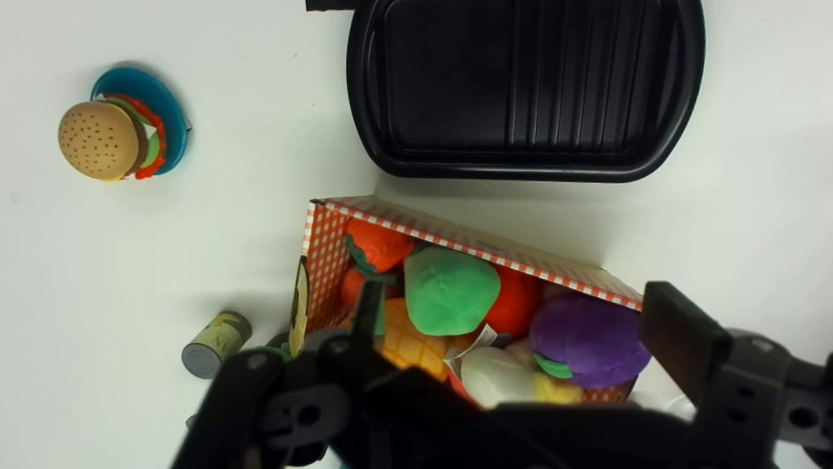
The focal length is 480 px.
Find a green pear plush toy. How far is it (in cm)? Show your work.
Pixel: (450, 292)
Edges: (405, 290), (499, 290)
Apparent size = 499 − 405 = 94 px
Real size ≈ 6.6 cm
Depth = focal length × real size / apparent size = 480 × 6.6 / 94 = 33.7 cm
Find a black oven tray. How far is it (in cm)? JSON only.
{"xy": [515, 170], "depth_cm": 38.4}
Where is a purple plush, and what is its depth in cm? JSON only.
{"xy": [589, 342], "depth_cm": 32.8}
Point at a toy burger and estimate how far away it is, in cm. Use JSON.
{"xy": [101, 139], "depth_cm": 39.4}
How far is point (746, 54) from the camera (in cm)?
34.8
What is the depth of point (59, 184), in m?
0.492
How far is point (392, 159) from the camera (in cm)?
39.6
